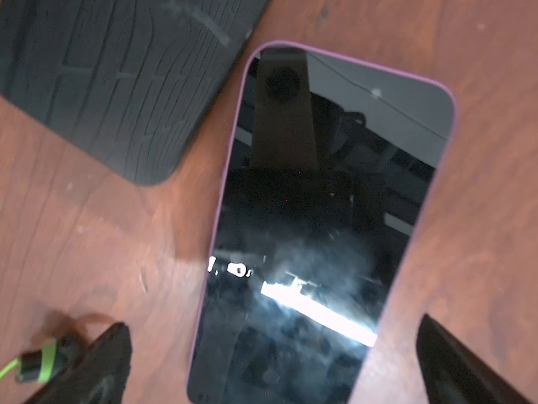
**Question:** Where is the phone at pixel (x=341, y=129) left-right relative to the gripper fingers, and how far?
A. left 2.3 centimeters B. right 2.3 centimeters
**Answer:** B

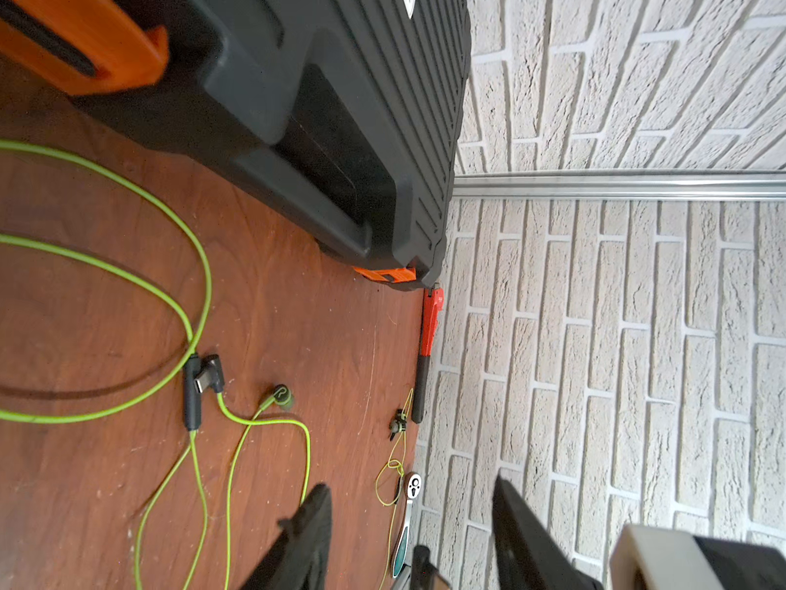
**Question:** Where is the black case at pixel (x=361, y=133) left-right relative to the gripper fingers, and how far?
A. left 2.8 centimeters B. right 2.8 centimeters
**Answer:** A

